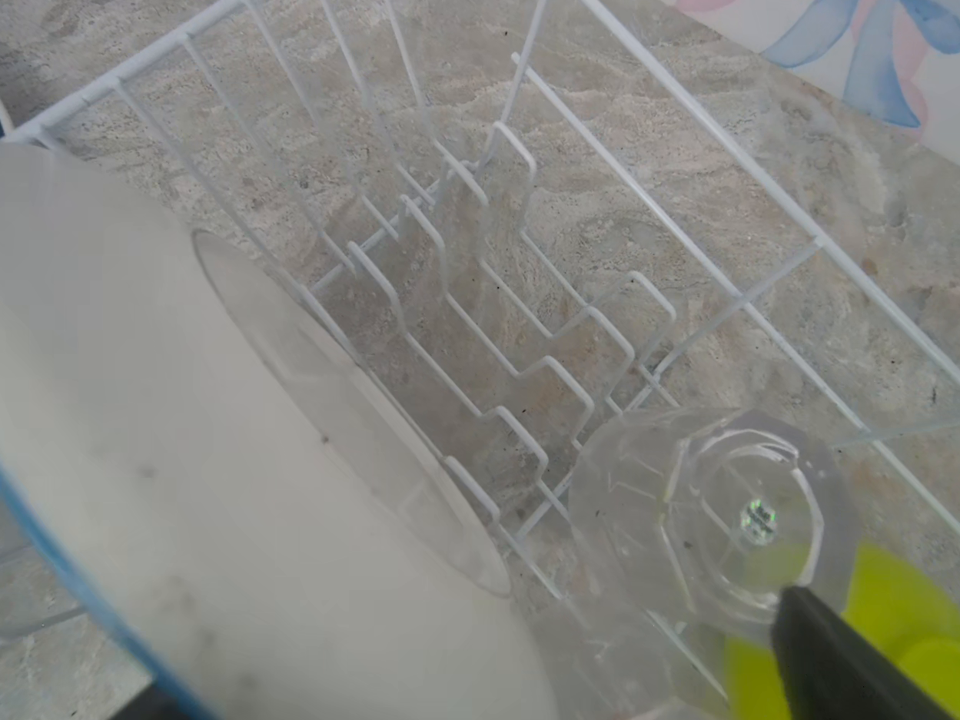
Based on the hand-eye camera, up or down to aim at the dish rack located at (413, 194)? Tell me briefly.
Should be up.
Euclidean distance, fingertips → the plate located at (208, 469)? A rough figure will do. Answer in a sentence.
The gap is 6 centimeters.
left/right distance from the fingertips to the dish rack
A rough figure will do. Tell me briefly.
Probably 6 centimeters left.
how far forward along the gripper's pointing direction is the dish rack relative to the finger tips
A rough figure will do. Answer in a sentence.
It's 23 centimeters.
